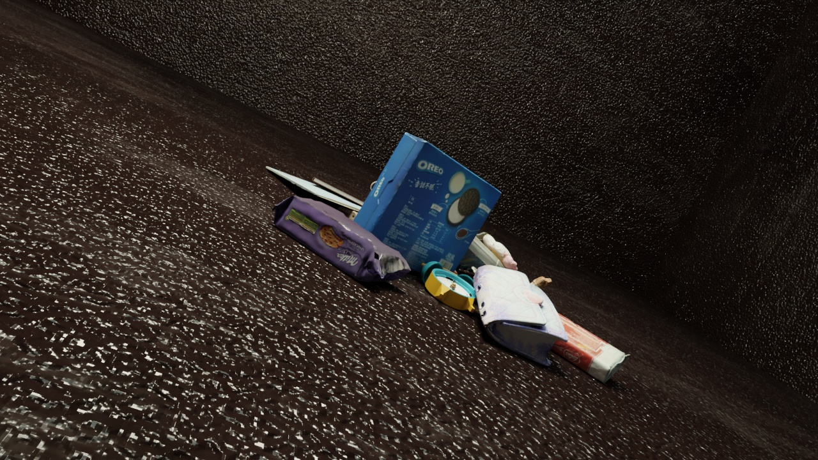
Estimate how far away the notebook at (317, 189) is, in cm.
128.5
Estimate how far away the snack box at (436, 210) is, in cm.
99.4
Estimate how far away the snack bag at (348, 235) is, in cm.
86.1
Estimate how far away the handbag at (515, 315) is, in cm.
89.6
